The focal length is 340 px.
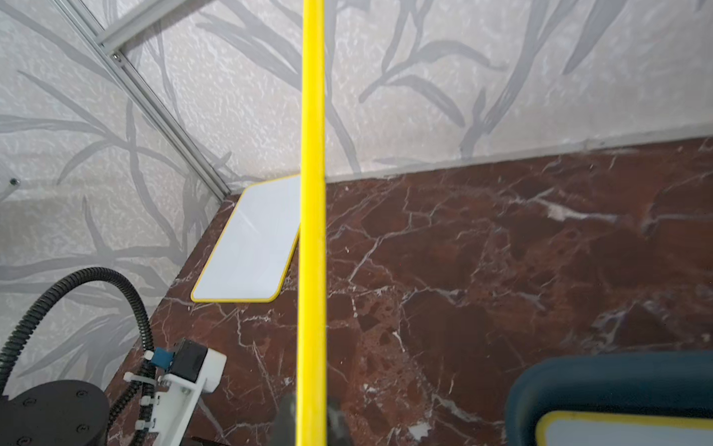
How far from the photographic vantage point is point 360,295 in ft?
1.583

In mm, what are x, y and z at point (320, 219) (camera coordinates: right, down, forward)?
(-9, -1, 76)

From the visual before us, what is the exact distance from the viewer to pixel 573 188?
472 mm

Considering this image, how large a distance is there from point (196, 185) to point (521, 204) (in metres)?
0.697

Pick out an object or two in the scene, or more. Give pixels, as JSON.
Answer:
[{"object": "whiteboard", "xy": [313, 174]}]

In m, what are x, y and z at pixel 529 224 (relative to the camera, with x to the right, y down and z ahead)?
(0.211, 0.002, 0.461)

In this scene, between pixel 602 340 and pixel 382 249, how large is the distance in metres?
0.260

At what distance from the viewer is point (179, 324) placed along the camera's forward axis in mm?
582

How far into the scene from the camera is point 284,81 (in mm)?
587

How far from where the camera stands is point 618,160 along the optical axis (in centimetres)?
47.5

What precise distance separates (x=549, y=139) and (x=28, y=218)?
33.56 inches

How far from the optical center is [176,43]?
576mm

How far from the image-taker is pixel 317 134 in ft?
0.263

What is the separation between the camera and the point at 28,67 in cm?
50.2

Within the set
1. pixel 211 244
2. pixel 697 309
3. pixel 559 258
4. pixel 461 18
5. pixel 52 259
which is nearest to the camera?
pixel 697 309

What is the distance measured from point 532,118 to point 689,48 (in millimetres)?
157

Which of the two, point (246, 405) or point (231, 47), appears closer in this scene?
point (246, 405)

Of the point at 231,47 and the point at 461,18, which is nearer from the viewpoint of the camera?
the point at 461,18
